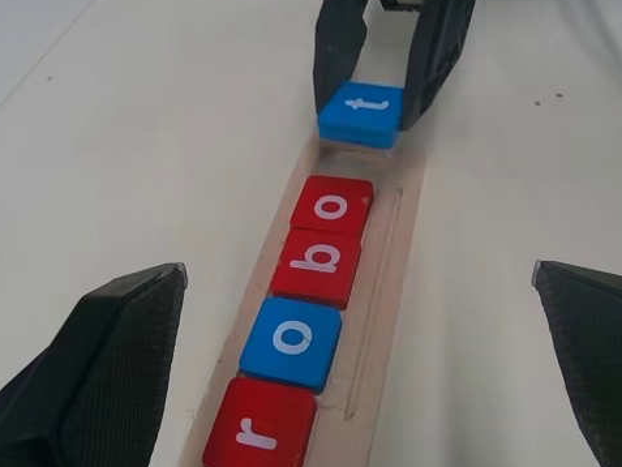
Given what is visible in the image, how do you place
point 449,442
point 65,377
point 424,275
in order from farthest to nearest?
point 424,275 > point 449,442 > point 65,377

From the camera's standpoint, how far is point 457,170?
231mm

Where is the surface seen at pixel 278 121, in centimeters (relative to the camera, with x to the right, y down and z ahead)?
(-1.7, -5.9, 27.0)

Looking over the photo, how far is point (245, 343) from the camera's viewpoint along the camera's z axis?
19.0 centimetres

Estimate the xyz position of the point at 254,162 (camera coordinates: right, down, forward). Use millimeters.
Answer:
(-28, -35, 255)

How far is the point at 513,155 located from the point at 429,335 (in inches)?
3.91

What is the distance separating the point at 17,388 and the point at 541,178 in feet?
0.699

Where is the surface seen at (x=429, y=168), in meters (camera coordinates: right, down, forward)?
(0.054, -0.030, 0.234)

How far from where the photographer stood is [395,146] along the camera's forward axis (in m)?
0.244

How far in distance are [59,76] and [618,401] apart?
1.169 feet

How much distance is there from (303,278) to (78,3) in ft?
1.092

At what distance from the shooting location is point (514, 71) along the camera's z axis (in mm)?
268

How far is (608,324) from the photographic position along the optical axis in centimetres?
7.9

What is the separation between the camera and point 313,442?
0.163 meters

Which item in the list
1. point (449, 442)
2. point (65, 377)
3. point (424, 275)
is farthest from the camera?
point (424, 275)

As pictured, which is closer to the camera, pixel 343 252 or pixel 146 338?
pixel 146 338

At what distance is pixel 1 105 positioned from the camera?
32.4 cm

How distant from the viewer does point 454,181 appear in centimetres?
22.7

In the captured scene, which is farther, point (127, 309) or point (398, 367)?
point (398, 367)

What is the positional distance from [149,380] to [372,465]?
3.99 inches

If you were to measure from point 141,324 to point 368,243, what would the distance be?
0.137 metres

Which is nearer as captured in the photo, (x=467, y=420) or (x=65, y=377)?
(x=65, y=377)

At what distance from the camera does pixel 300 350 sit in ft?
0.584
